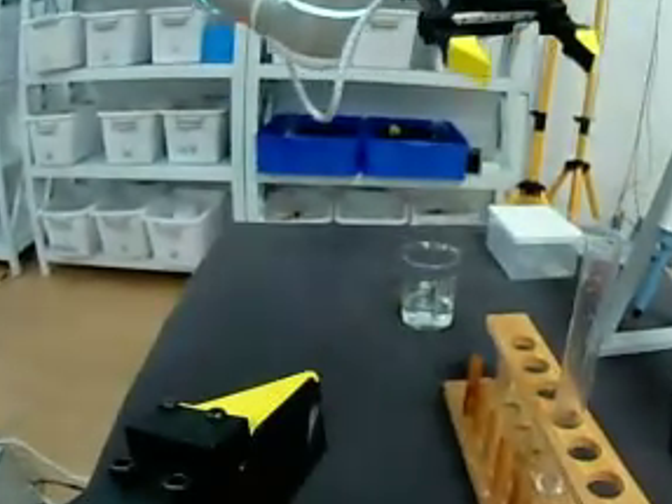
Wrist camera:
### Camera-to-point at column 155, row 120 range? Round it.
7 ft

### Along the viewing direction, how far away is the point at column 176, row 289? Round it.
7 ft

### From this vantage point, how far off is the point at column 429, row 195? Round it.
8 ft

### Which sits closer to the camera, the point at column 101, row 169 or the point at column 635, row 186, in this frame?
the point at column 101, row 169

